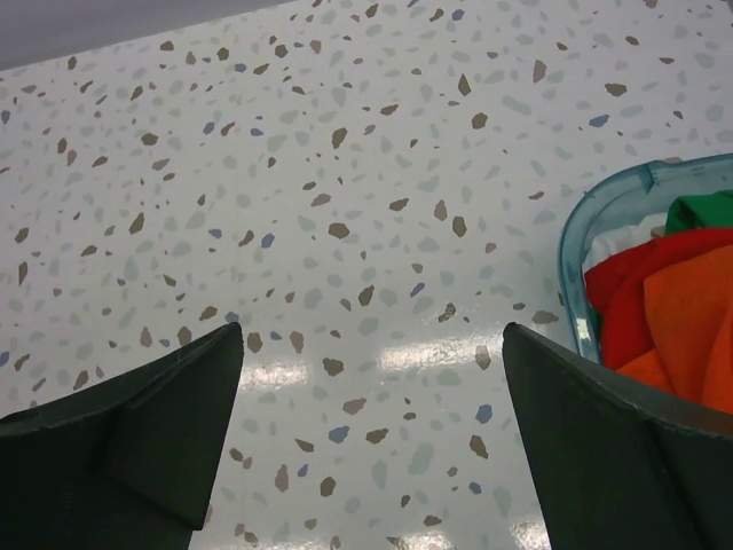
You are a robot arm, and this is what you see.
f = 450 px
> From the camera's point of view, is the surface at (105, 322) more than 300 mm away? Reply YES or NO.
YES
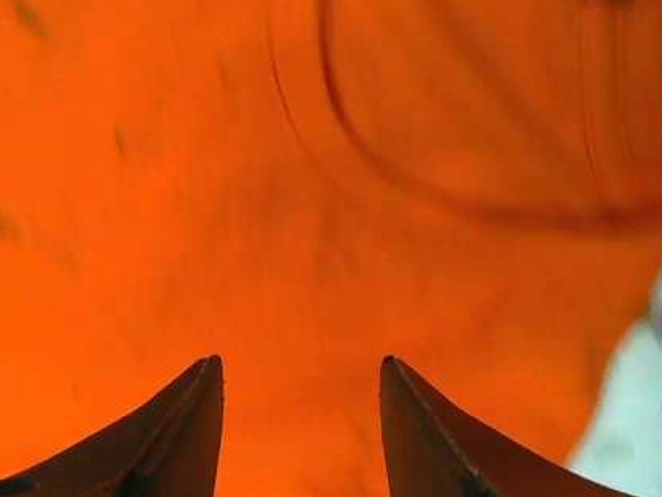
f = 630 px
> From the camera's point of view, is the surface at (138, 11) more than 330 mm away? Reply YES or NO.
NO
